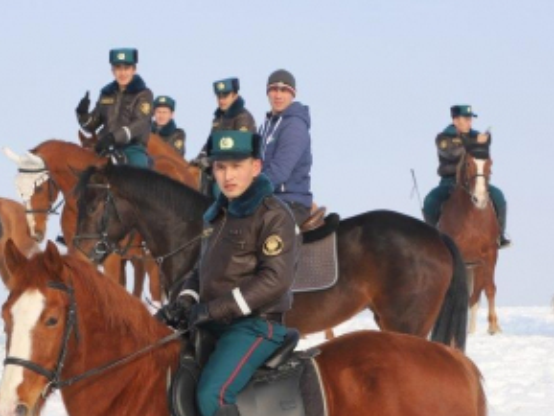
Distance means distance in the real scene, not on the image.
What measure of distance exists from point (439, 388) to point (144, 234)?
254 inches

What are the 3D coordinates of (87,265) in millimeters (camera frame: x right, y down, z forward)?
(-995, 301, 6222)

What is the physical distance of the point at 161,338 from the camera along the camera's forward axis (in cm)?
650

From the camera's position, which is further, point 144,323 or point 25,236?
point 25,236

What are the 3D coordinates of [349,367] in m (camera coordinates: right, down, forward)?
(0.41, 0.89, 6.73)

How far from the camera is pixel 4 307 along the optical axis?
5907 millimetres

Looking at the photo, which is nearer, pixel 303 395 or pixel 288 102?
pixel 303 395

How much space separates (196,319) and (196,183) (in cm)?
1283

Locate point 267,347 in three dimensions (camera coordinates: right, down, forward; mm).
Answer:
(-53, 767, 6548)

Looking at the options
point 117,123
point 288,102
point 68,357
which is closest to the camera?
point 68,357

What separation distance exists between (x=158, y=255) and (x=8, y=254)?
659 centimetres

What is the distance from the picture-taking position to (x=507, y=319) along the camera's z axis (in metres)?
28.7

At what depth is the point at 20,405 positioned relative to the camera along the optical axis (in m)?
5.74

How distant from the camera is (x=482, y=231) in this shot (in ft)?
68.1

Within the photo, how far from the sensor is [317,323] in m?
12.2

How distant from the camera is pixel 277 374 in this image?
21.7 feet

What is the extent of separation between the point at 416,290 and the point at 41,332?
6912mm

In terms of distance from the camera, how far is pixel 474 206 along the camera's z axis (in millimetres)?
20605

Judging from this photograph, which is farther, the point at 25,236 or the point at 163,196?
the point at 25,236

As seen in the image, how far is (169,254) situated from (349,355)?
18.8ft

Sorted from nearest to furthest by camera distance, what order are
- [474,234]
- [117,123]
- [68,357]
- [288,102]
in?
[68,357] < [288,102] < [117,123] < [474,234]

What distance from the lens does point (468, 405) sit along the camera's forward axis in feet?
22.3

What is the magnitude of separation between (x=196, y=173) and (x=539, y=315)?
14.5 metres
